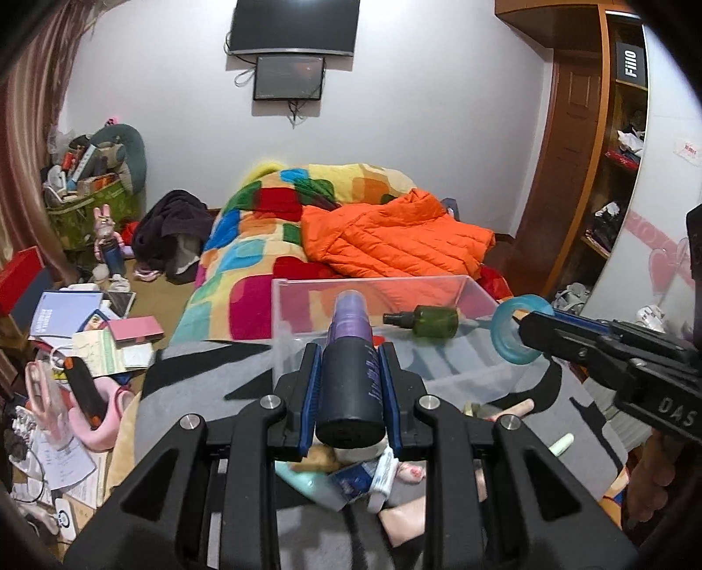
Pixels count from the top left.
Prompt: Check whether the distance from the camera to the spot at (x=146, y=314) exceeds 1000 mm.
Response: nope

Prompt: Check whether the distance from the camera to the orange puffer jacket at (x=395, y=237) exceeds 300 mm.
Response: yep

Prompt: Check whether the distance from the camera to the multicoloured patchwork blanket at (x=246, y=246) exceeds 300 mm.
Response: yep

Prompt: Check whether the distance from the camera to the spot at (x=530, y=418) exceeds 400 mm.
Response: nope

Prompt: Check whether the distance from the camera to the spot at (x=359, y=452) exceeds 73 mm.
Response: yep

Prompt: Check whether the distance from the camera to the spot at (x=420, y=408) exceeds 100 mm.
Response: nope

